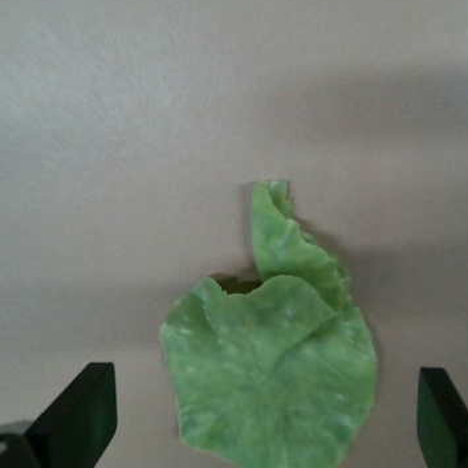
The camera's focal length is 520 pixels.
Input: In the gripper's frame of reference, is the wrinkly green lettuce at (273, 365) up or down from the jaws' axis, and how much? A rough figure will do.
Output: Down: 3 cm.
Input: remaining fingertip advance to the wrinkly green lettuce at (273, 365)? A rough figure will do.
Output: 10 cm.
